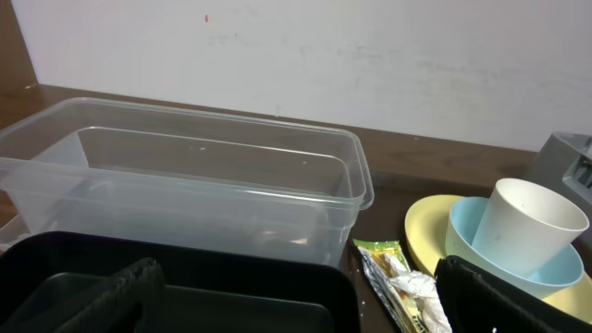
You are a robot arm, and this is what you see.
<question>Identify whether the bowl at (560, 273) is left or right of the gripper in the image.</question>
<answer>Right</answer>
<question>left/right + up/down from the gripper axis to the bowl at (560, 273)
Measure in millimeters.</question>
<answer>242 millimeters right / 136 millimeters down</answer>
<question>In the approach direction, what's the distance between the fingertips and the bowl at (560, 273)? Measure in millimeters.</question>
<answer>About 133 millimeters</answer>
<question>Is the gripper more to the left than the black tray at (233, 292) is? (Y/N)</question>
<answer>N</answer>
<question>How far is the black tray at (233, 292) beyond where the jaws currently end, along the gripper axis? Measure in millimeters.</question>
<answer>About 117 millimeters</answer>
